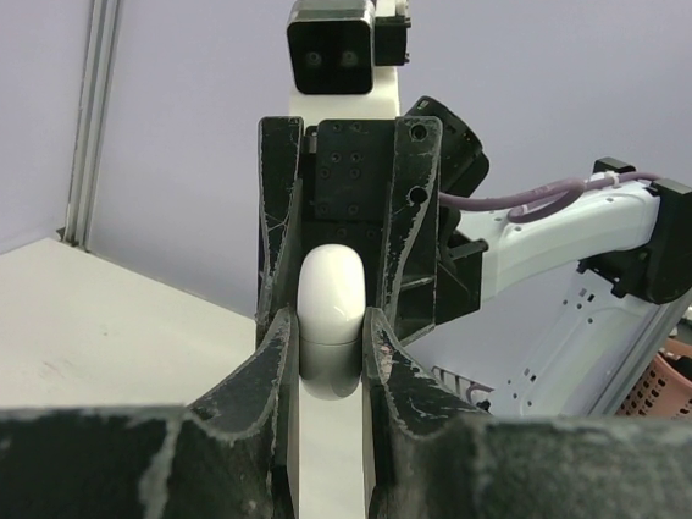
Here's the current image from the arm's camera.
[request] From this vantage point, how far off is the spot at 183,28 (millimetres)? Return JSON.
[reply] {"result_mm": 763}
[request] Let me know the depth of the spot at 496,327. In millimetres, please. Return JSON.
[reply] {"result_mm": 850}
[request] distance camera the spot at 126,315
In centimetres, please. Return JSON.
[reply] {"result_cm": 72.6}
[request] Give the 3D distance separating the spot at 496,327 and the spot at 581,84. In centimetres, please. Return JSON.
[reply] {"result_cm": 41.6}
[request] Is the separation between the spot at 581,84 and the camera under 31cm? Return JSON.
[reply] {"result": false}
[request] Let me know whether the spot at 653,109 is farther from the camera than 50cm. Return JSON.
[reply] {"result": true}
